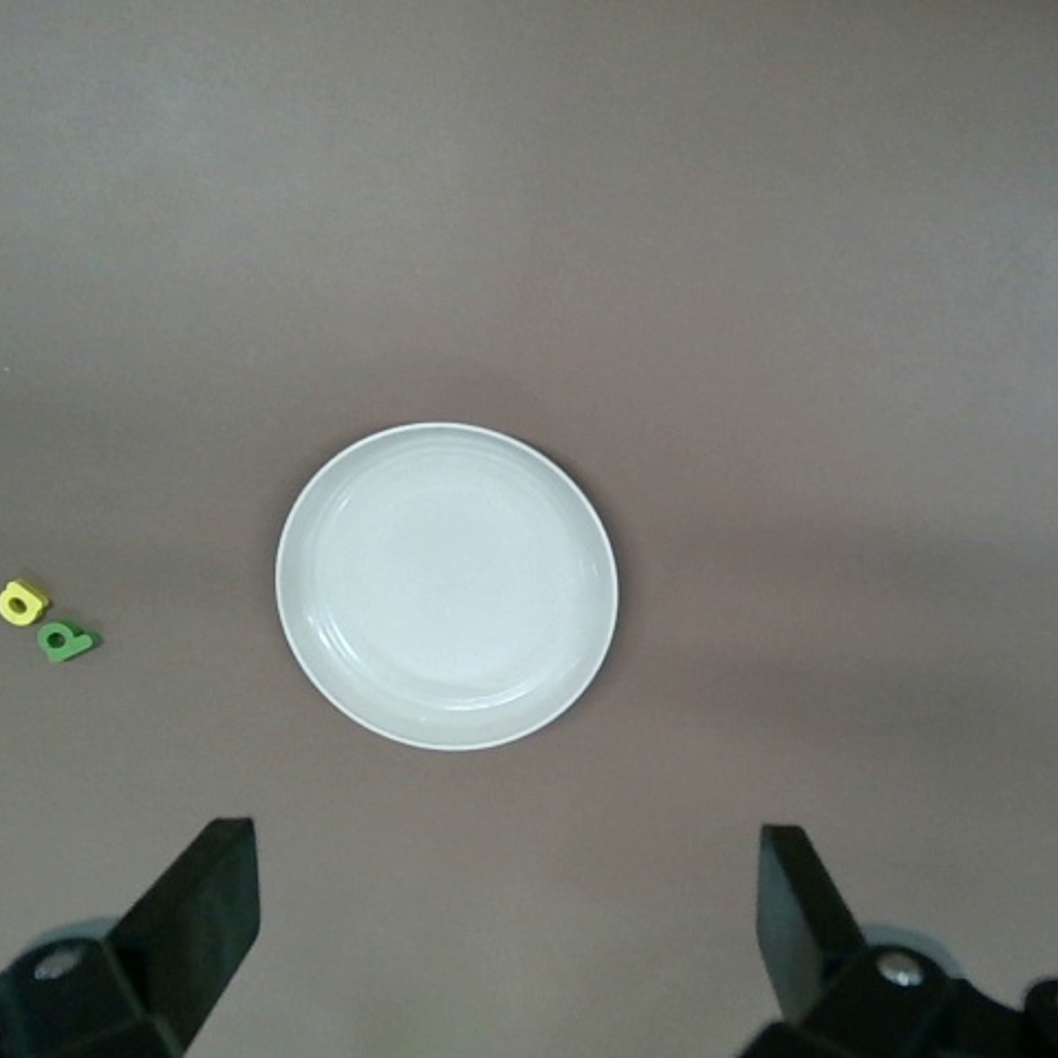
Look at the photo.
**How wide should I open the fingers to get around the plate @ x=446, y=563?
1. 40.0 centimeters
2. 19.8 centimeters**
2.

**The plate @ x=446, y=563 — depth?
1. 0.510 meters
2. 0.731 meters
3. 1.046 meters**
1.

